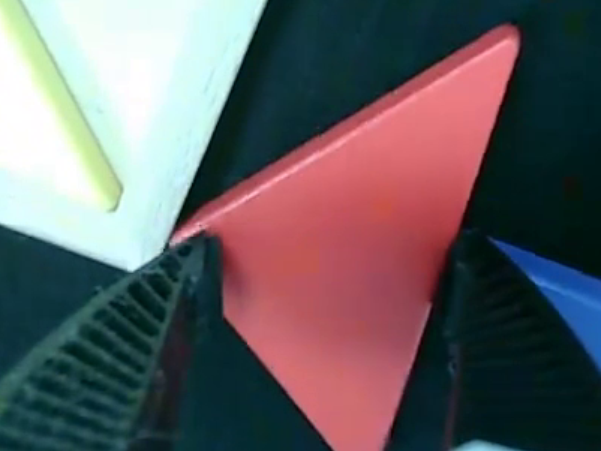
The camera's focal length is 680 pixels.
Query: How far away does the spot at (x=583, y=117) sit from the point where this was shot (meters)?
Result: approx. 0.124 metres
Query: Along the viewing direction, how far away is the spot at (x=270, y=430) (meters)?
Result: approx. 0.160 metres
Query: Determine whether the spot at (x=41, y=306) is positioned at a distance of less than 0.2 metres from the camera. Answer yes or no.
Result: yes
Query: Looking at this photo, what's the depth of the spot at (x=321, y=280) (meters)?
Result: approx. 0.131 metres
